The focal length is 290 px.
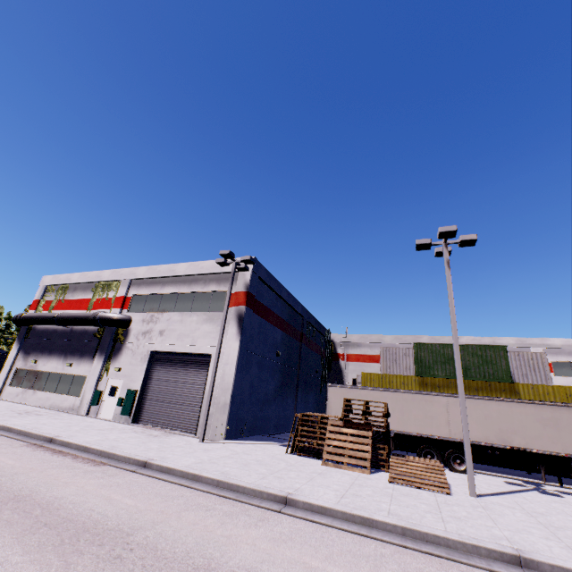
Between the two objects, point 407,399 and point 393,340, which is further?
point 393,340

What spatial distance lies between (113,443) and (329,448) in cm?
882

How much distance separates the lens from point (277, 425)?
21812 millimetres

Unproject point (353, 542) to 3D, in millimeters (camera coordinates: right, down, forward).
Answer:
(1420, 5408, 6020)

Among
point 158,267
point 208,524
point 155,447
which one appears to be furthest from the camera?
point 158,267

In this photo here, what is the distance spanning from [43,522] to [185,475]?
3.90m

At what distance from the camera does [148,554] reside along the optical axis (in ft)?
15.8

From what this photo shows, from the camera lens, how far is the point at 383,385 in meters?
23.7

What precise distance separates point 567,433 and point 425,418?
271 inches

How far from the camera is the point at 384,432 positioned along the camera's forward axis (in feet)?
43.8

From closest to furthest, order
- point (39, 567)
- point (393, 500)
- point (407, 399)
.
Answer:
1. point (39, 567)
2. point (393, 500)
3. point (407, 399)

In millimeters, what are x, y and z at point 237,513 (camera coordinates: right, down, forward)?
(-1164, 5437, 6836)

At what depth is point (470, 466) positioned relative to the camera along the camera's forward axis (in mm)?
9875

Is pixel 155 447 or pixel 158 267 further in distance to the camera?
pixel 158 267

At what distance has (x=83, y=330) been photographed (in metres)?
22.9

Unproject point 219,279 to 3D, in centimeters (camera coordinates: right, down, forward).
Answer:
(-459, -46, 1970)

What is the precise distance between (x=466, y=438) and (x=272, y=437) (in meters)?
11.7

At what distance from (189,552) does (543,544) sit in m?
7.58

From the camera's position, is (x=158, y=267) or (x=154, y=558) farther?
(x=158, y=267)

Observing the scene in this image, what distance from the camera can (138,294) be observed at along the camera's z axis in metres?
22.2

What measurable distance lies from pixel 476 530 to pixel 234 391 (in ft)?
39.5

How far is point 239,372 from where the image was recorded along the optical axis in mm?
16828

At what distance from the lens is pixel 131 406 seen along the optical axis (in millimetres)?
18172
